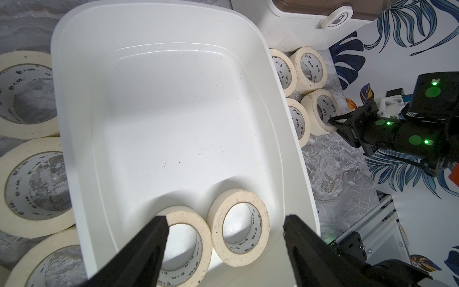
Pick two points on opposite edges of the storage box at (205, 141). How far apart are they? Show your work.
Physical size ≈ 32.9 cm
Edges: (64, 161), (294, 130)
Size in the image = √((294 − 64)² + (161 − 130)²) = 232 px
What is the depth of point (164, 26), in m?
0.283
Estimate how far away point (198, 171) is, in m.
0.310
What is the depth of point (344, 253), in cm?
38.4
